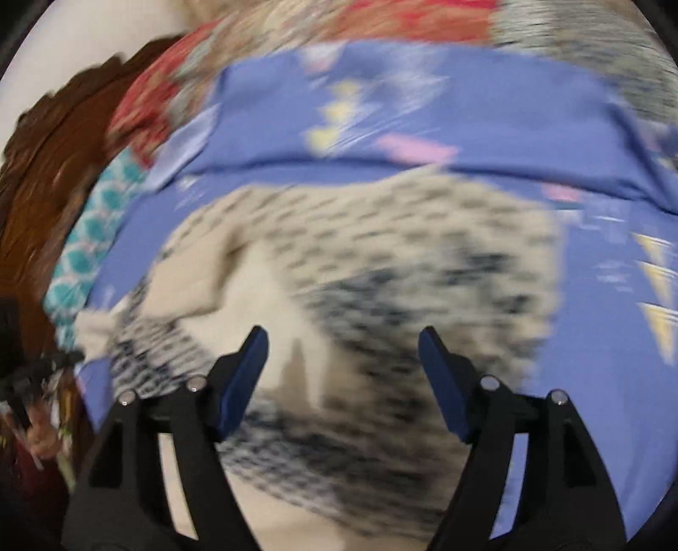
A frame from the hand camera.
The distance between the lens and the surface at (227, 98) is 32.1 cm.
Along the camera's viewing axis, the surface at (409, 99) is 22.3 cm out.
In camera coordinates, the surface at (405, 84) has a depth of 21.9 cm.
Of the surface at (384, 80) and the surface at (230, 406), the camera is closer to the surface at (230, 406).
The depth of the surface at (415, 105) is 22.2 cm.
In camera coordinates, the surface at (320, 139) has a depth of 26.8 cm.
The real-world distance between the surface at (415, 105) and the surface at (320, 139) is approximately 11.2 cm.
